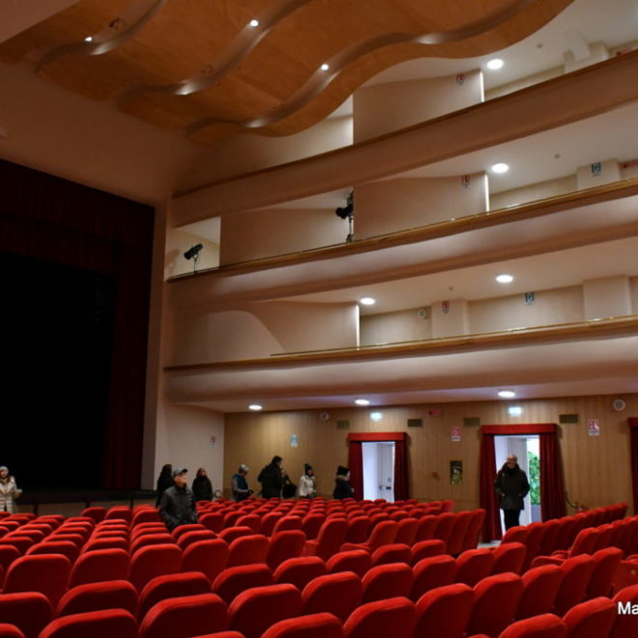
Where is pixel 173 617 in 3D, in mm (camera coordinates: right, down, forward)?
(-621, 1274, 3016)

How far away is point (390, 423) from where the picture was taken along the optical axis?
645 inches

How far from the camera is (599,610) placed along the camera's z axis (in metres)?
3.12

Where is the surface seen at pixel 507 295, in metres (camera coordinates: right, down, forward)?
(4.30, -0.54, 16.05)

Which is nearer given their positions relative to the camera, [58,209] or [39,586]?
[39,586]

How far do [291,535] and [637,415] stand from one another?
8.95m

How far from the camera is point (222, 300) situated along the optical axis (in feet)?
56.4

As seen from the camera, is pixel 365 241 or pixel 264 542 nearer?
pixel 264 542

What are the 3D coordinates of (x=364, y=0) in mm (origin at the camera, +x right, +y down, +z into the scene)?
(825, -5724, 12688)

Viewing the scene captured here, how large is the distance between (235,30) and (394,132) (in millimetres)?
3899

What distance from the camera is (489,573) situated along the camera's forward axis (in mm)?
5090

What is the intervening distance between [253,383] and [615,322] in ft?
26.3

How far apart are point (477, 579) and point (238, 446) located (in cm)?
1464

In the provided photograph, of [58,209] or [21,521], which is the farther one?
[58,209]

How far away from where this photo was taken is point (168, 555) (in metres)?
5.12

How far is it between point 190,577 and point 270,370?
40.1 feet

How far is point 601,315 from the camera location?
46.5 ft

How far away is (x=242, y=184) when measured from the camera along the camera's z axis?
57.0ft

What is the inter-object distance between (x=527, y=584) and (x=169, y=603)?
84.8 inches

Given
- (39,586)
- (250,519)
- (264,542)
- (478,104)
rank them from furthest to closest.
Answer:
(478,104), (250,519), (264,542), (39,586)

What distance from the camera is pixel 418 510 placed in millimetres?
9828

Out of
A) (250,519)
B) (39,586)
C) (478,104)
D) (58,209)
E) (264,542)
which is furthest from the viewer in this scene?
(58,209)

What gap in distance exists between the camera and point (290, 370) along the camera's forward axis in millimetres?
15812
